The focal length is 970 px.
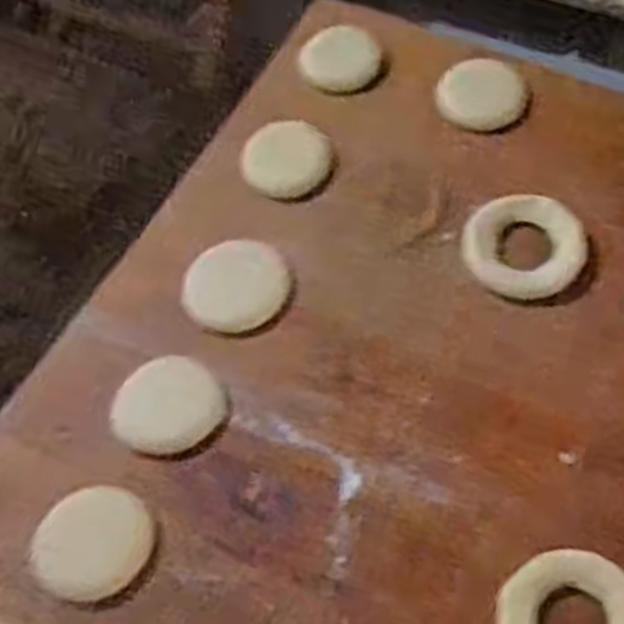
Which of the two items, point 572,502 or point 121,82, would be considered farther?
point 121,82

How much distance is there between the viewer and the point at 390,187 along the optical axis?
68.9cm

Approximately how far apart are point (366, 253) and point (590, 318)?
0.157 metres

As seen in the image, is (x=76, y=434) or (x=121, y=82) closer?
(x=76, y=434)

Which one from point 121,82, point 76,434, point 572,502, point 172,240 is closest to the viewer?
point 572,502

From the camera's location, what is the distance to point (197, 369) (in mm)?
634

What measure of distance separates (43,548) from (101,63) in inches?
49.37

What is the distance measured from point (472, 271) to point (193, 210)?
0.205 meters

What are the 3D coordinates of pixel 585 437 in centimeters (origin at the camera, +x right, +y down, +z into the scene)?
(16.5, 7.6, 56.8)

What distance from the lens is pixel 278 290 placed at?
0.653m

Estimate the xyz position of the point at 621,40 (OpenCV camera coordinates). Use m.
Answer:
(0.595, -0.524, 1.780)

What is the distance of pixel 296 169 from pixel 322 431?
0.658 feet

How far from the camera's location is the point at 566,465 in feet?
1.842

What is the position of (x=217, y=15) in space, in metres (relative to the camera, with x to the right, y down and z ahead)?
(-0.166, -0.543, 1.820)

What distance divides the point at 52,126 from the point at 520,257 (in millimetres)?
1204

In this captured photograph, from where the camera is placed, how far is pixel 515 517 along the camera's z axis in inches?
21.67

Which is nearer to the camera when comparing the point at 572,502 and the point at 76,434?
the point at 572,502

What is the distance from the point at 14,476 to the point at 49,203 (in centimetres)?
118.7

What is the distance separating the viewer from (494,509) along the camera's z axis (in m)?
0.555

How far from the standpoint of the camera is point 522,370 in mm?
594

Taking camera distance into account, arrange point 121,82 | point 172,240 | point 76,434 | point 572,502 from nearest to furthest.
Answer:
point 572,502 → point 76,434 → point 172,240 → point 121,82

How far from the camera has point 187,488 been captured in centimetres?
60.0

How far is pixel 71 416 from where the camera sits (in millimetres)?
626
